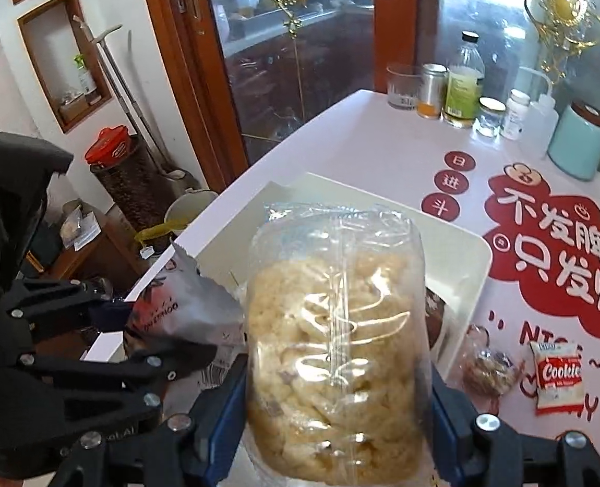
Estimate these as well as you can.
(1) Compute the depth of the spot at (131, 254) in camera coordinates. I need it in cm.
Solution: Close to 125.6 cm.
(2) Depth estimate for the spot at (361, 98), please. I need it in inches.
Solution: Close to 26.3 in.
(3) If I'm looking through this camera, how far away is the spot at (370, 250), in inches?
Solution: Roughly 3.9 in from the viewpoint.
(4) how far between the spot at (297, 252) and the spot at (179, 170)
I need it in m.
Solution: roughly 1.480 m
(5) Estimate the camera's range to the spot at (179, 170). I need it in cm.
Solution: I'd say 142.5 cm.
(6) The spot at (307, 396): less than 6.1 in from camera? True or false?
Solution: True
